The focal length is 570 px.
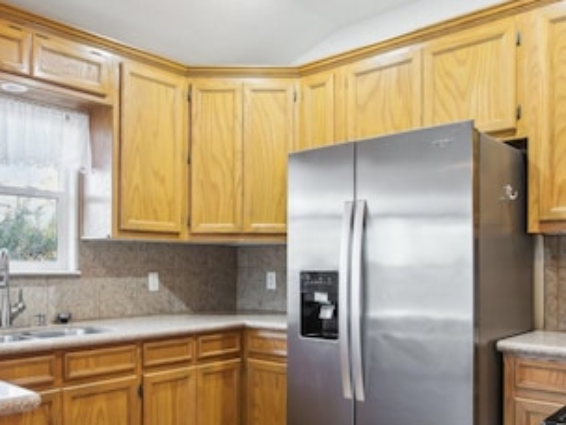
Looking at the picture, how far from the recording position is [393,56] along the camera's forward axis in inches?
121

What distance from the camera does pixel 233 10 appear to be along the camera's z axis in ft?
10.3

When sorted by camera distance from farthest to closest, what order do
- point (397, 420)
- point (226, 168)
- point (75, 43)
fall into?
point (226, 168)
point (75, 43)
point (397, 420)

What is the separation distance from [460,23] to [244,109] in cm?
118

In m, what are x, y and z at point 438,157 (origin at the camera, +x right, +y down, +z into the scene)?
(0.60, -0.21, 2.39)

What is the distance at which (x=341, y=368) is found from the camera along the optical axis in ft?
8.34

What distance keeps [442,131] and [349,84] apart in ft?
3.06

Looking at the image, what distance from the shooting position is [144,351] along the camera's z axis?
8.66 ft

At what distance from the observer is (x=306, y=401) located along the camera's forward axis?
267 cm

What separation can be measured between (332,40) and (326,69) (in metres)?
0.39

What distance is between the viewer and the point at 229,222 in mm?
3294

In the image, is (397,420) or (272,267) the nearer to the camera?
(397,420)

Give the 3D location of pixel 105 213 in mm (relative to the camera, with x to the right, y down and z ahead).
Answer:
(-956, 7, 2970)

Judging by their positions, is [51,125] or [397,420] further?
[51,125]

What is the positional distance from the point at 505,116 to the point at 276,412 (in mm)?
1803

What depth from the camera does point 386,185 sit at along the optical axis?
252 cm

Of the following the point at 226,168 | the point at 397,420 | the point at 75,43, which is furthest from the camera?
the point at 226,168

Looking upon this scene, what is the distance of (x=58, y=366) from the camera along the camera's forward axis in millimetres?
2279

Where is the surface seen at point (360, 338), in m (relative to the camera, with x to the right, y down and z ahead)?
(0.33, 0.55, 2.48)

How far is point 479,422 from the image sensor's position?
7.36ft

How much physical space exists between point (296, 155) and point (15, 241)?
5.01 feet

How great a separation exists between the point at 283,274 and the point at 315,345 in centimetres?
108
